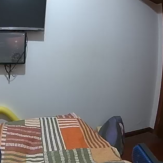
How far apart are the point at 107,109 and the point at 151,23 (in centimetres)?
144.6

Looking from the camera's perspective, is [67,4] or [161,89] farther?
[161,89]

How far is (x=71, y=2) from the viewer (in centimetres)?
155.7

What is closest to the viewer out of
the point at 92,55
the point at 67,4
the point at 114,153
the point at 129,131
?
the point at 114,153

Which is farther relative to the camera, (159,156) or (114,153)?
(159,156)

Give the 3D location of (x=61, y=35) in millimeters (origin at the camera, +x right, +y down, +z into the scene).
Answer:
(-196, -474, 1554)

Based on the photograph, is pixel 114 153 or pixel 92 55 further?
pixel 92 55

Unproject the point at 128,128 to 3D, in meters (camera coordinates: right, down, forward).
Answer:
(0.687, 0.655, 2.133)

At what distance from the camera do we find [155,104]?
7.445 ft

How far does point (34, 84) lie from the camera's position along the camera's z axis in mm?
1492

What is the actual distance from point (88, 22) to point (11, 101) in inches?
45.62

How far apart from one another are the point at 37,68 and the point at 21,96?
0.317 metres

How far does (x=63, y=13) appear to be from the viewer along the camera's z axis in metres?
1.538

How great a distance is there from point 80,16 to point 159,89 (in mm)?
1556

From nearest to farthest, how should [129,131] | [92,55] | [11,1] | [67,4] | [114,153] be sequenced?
[114,153]
[11,1]
[67,4]
[92,55]
[129,131]

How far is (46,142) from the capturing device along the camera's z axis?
0.706 meters

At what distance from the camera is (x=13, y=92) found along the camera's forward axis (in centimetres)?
141.0

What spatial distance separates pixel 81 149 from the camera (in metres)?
0.692

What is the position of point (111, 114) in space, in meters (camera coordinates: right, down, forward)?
(0.385, 0.413, 1.950)

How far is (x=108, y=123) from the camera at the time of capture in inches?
68.49

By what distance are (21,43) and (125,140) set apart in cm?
179.5

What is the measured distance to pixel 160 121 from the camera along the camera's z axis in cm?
214.5

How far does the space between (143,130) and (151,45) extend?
130.0 cm
